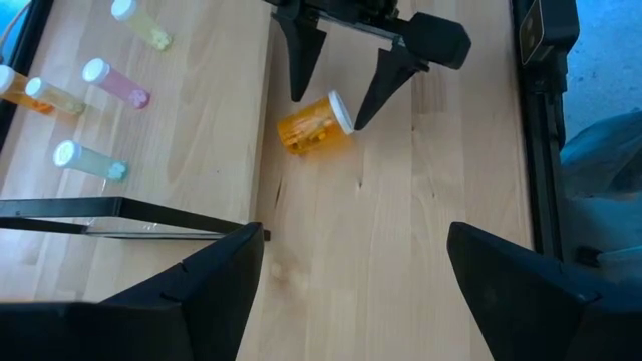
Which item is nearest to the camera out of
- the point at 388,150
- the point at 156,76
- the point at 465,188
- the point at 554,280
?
the point at 554,280

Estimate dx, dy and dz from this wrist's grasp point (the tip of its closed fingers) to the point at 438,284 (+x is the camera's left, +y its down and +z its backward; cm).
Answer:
(-9.0, 6.8, -17.0)

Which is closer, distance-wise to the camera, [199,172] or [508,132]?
[508,132]

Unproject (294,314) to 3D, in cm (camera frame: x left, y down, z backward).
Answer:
(2.8, 12.4, -30.7)

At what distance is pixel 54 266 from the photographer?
40.9 centimetres

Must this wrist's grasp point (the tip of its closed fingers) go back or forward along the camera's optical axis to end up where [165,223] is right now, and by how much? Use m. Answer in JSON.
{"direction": "forward", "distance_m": 0.092}

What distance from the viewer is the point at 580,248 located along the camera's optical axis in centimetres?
26.0

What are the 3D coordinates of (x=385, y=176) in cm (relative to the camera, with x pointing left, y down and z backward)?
(-6.1, -0.7, -31.8)

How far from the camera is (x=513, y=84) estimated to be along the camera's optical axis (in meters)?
0.31

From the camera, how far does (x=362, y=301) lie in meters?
0.29

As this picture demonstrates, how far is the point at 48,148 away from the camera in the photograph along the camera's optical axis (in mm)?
473

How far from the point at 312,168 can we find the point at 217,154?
0.10m

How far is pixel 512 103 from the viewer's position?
305 mm

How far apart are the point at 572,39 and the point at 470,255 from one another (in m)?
0.26

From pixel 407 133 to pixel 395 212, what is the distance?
80 millimetres

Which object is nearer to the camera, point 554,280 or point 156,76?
point 554,280

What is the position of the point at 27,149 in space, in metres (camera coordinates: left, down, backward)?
(0.449, -0.051, -0.486)

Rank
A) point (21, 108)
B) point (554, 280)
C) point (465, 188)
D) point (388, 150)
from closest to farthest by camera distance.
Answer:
point (554, 280) → point (465, 188) → point (388, 150) → point (21, 108)

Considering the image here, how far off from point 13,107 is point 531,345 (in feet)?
2.39

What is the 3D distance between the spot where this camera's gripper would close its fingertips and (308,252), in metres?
0.22

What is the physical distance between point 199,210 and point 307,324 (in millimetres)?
150

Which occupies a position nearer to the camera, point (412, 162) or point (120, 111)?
point (412, 162)

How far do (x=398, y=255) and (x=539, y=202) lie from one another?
127 millimetres

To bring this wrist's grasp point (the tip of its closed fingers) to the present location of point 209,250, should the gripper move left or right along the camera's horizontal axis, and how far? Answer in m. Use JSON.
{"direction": "left", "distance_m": 0.038}

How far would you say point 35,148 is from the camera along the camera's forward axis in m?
0.48

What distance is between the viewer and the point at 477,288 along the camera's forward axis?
3.42 inches

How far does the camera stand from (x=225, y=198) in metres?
0.31
